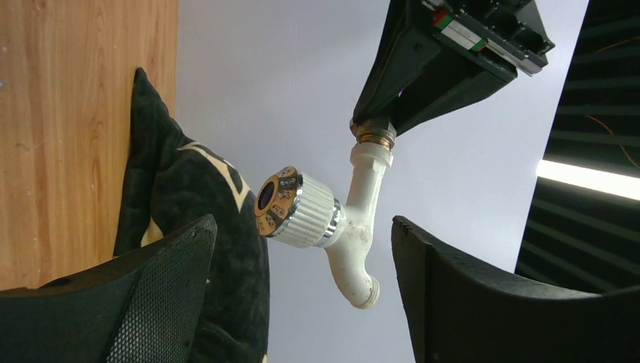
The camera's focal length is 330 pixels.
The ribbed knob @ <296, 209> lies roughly 0.3 inches from the fingertips.
